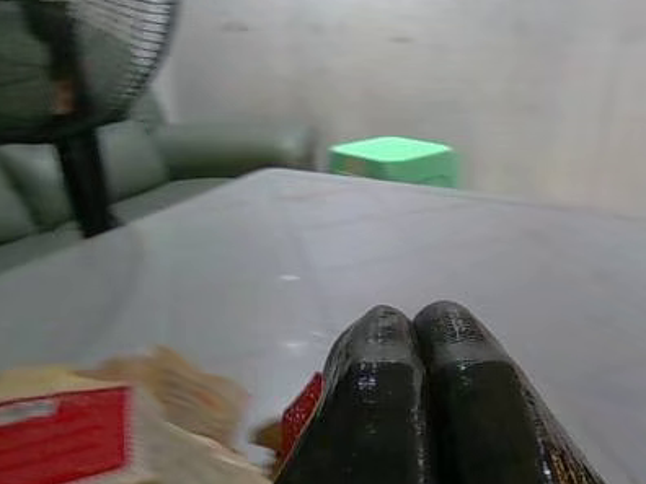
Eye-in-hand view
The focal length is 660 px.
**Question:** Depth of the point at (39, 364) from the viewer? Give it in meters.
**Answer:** 0.408 m

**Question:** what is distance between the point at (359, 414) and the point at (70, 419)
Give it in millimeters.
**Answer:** 281 mm

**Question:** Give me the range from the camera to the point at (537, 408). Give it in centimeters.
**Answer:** 6.7 cm

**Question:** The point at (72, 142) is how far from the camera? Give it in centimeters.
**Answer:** 86.2 cm

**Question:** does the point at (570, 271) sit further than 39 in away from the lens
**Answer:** no

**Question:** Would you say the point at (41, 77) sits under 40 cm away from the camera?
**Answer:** no

